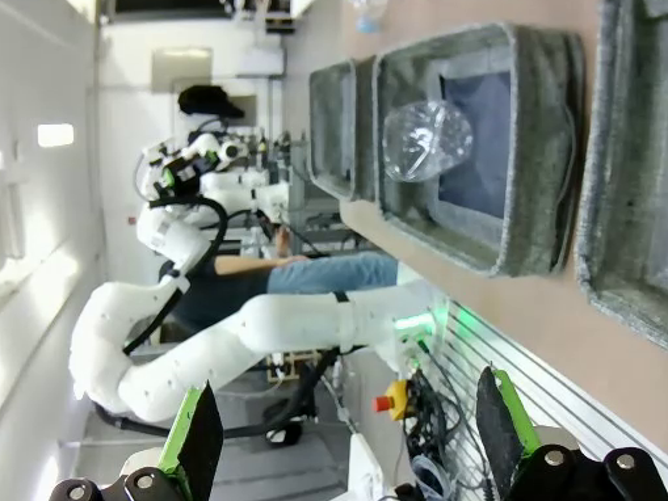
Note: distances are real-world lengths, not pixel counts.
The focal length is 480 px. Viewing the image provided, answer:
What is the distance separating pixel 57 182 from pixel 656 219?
15.073 feet

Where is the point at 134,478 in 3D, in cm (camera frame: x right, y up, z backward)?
(-4.5, -5.1, -9.3)

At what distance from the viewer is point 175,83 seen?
5415 mm

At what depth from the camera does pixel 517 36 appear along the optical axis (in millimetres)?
330

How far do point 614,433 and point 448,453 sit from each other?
1.560 feet

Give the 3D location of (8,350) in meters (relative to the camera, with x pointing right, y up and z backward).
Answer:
(-2.112, -0.637, -2.555)

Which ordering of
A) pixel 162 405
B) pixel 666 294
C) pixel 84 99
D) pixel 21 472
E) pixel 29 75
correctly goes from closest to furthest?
1. pixel 666 294
2. pixel 162 405
3. pixel 21 472
4. pixel 29 75
5. pixel 84 99

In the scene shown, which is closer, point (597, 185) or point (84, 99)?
point (597, 185)

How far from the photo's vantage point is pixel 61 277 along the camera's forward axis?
380.6cm

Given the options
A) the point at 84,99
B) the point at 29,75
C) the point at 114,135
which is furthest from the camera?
the point at 114,135

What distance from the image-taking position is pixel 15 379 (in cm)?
257.7

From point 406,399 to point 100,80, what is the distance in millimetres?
5705

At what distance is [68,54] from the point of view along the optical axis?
13.695ft

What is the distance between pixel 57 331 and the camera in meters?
3.560

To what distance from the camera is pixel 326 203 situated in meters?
2.274

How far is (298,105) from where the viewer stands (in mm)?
4912

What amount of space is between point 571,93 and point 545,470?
35.8 cm

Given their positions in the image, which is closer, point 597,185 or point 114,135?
point 597,185

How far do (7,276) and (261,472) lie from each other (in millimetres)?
2543

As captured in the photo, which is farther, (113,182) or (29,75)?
(113,182)

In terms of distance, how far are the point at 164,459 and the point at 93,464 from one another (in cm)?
414.3

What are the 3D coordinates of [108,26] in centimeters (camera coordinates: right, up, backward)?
(-282.0, 283.0, -510.0)

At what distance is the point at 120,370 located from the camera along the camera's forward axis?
83.9cm
